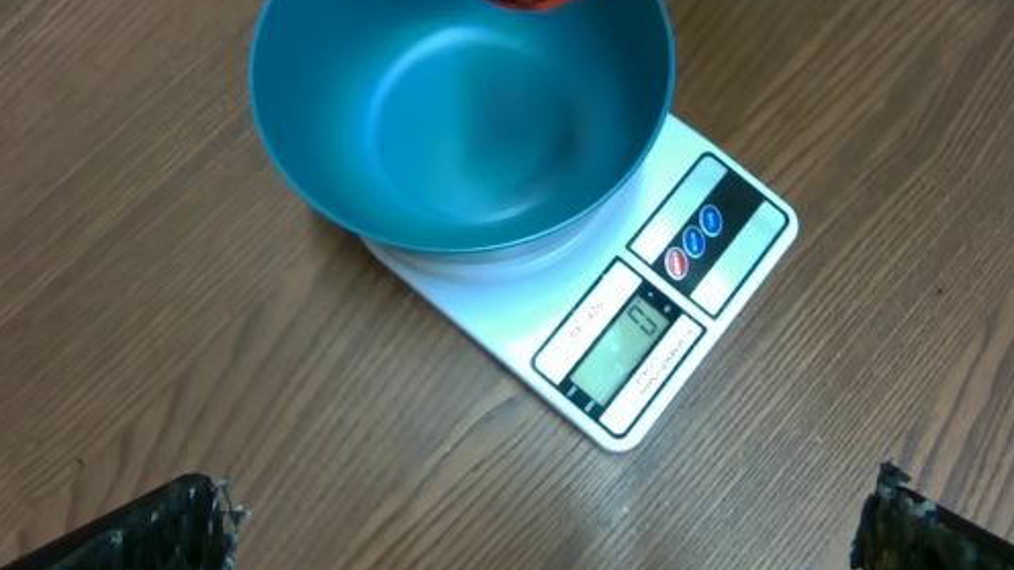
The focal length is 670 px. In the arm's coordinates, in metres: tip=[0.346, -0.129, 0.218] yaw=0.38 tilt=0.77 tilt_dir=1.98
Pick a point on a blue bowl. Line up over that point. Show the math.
Blue bowl: pixel (458, 115)
Going straight down, the gripper lands at: (556, 501)
Gap right in the picture ≈ -0.048 m
Gap up in the picture ≈ 0.175 m
Picture right, in the arm's axes = (cos(yaw), sin(yaw)) = (cos(0.38), sin(0.38)) = (0.929, 0.371)
Picture up, in the arm's axes = (-sin(yaw), cos(yaw)) = (-0.371, 0.929)
Move = gap right × picture right + gap up × picture up = -0.048 × (0.929, 0.371) + 0.175 × (-0.371, 0.929) = (-0.110, 0.145) m
Goal = tip + move = (0.346, -0.129) + (-0.110, 0.145) = (0.236, 0.016) m
Length of the move = √((-0.110)² + 0.145²) = 0.182 m
Lined up already (within 0.02 m)? 0.182 ≥ 0.02, so no
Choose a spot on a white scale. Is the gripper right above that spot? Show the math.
White scale: pixel (600, 307)
Going straight down, the gripper lands at: (556, 501)
Gap right in the picture ≈ 0.020 m
Gap up in the picture ≈ 0.087 m
Picture right, in the arm's axes = (cos(yaw), sin(yaw)) = (cos(0.38), sin(0.38)) = (0.929, 0.371)
Picture up, in the arm's axes = (-sin(yaw), cos(yaw)) = (-0.371, 0.929)
Move = gap right × picture right + gap up × picture up = 0.020 × (0.929, 0.371) + 0.087 × (-0.371, 0.929) = (-0.014, 0.088) m
Goal = tip + move = (0.346, -0.129) + (-0.014, 0.088) = (0.332, -0.041) m
Length of the move = √((-0.014)² + 0.088²) = 0.089 m
Lined up (within 0.02 m)? 0.089 ≥ 0.02, so no
